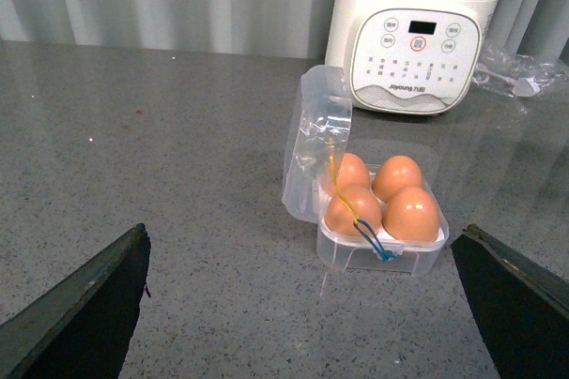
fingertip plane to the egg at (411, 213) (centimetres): 14.0
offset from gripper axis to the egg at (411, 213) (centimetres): 9.7 right, 10.2 down
